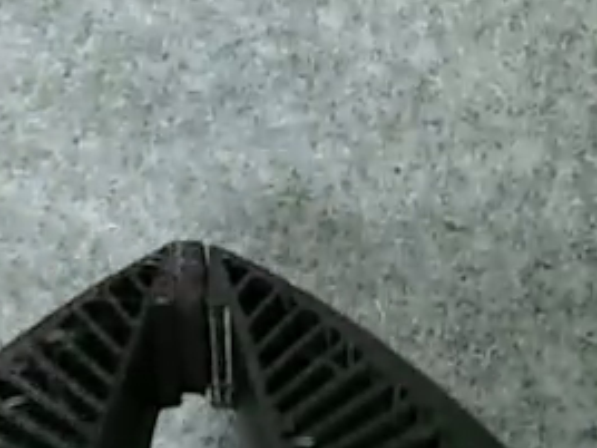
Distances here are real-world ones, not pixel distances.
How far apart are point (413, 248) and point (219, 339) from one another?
3.7cm

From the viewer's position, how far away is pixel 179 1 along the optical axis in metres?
0.142

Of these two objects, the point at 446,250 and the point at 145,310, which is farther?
the point at 446,250

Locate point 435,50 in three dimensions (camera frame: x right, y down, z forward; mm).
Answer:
(19, -25, 143)

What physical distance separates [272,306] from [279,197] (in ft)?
0.096

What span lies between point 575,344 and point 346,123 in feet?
0.140

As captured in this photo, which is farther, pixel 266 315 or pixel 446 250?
pixel 446 250

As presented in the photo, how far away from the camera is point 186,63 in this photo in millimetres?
142

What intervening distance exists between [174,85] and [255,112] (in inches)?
0.47

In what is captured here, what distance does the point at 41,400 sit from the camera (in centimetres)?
9.8

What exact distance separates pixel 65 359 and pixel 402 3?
70 millimetres

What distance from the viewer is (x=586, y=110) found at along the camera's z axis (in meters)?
0.143

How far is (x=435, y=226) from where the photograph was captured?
0.142 metres

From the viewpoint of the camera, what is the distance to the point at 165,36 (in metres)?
0.142

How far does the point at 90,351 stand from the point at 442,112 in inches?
2.40

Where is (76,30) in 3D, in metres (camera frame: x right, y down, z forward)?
(-0.032, -0.028, 0.142)

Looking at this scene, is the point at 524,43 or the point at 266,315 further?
the point at 524,43

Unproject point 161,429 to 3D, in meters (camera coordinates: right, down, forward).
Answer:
(-0.019, 0.027, 0.140)

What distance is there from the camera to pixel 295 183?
0.142 meters

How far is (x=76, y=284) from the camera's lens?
5.54 inches

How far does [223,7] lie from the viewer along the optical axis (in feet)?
0.468
